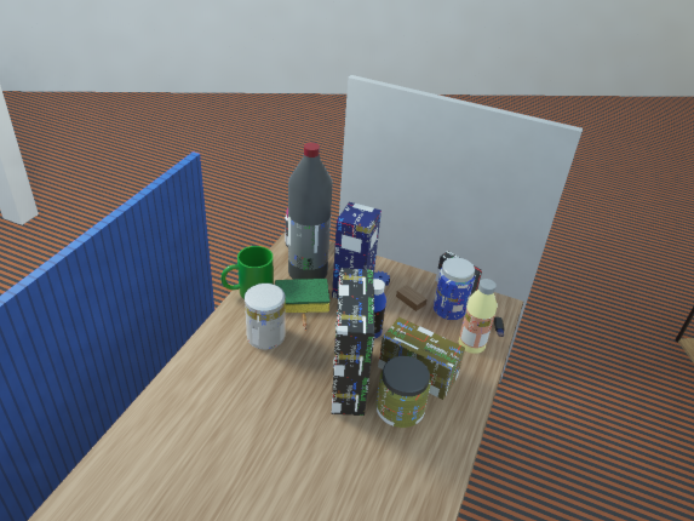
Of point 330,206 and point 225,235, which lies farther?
point 225,235

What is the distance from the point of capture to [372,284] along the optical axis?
105.8 centimetres

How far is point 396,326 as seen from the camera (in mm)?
1157

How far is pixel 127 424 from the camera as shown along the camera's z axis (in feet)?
3.459

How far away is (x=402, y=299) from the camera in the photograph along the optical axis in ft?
4.364

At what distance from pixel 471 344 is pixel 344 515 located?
1.387 feet

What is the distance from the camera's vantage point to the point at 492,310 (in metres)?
1.163

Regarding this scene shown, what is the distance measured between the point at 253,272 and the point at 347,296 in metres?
0.291

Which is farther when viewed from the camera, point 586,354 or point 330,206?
point 586,354

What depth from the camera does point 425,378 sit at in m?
1.045

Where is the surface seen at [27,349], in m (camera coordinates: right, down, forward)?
(-0.590, 0.164, 1.163)

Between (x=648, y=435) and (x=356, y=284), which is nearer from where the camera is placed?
(x=356, y=284)

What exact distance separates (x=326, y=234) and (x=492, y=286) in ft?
1.176

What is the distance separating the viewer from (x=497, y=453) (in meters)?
1.805

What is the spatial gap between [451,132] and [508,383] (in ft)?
2.858

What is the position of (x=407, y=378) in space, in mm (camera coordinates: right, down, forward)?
(101, 196, 1043)

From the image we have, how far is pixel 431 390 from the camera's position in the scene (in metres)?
1.137
